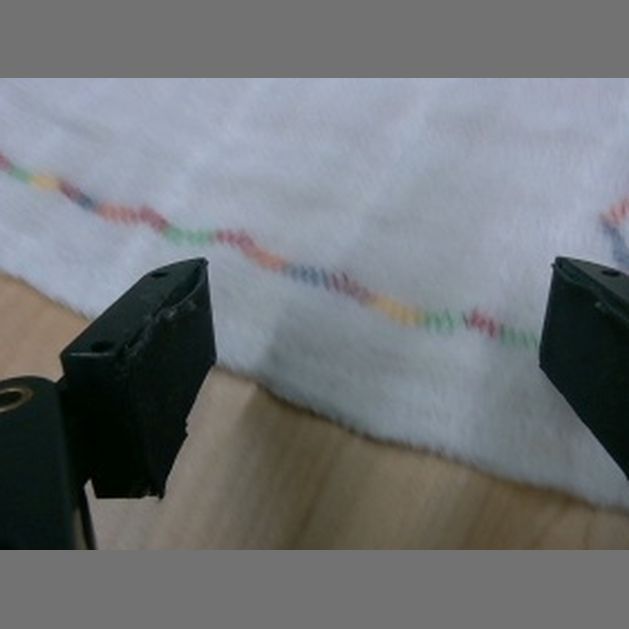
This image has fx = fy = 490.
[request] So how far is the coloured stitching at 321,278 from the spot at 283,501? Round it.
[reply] 5 cm.
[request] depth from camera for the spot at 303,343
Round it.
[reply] 12 cm.
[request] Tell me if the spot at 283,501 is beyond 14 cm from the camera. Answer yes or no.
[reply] No.
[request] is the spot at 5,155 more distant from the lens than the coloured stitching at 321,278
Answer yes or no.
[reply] Yes.
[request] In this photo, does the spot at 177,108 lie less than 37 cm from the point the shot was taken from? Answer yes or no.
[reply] Yes.
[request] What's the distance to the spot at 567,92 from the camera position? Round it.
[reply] 13 cm.
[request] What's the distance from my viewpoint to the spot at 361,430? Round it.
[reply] 11 cm.
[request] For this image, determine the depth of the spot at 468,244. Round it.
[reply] 12 cm.
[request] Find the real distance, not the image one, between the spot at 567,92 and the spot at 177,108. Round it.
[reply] 12 cm.
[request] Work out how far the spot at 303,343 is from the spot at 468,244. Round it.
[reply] 5 cm.
